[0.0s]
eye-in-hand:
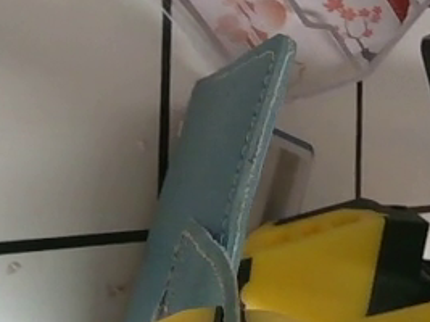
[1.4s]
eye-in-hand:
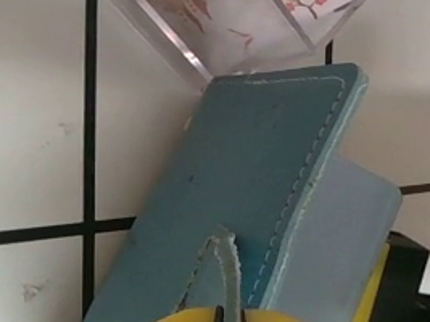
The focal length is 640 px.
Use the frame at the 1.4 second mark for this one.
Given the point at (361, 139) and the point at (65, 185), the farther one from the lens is the point at (361, 139).
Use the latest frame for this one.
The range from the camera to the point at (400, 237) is 220mm.
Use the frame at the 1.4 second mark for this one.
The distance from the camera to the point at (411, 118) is 280mm.
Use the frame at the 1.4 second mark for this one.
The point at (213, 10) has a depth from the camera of 195mm.
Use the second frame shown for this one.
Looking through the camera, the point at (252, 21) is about 195mm away.
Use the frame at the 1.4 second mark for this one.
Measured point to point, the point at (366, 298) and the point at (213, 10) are 104mm apart.
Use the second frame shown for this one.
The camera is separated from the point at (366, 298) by 208mm.
